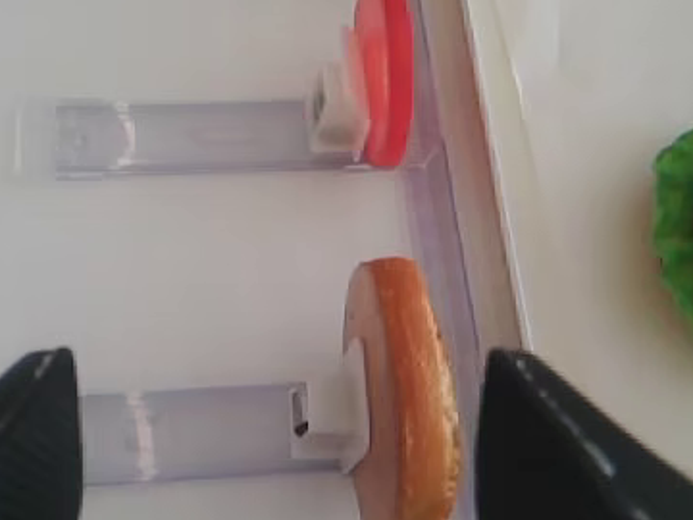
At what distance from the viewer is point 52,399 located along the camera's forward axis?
10.4 cm

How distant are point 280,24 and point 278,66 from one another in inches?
0.90

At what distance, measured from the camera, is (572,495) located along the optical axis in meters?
0.093

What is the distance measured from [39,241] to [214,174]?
0.255 feet

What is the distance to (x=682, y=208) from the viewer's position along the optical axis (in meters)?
0.403

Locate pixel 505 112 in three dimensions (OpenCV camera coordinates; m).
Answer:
(0.072, -0.067, 0.433)

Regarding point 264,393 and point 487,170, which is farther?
point 487,170

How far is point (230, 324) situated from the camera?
0.379 meters

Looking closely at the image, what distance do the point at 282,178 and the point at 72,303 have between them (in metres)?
0.102

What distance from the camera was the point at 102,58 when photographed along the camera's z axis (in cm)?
41.1

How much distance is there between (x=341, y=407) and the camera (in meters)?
0.331

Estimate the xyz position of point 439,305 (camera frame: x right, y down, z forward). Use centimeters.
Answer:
(3.8, 1.8, 39.4)

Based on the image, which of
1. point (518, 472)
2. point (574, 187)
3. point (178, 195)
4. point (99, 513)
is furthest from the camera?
point (574, 187)

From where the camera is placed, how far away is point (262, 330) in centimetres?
38.1

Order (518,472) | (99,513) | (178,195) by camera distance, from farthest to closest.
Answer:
(178,195)
(99,513)
(518,472)

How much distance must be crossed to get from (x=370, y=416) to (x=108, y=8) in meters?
0.229

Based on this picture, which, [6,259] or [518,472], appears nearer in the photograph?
[518,472]

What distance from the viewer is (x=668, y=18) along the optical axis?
0.465 metres

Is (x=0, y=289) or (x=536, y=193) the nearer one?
(x=0, y=289)

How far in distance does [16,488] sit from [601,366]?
1.100 ft

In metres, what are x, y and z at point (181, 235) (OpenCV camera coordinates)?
(-0.068, -0.010, 0.388)

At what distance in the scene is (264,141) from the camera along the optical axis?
0.409 metres

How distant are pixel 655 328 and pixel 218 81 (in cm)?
21.4
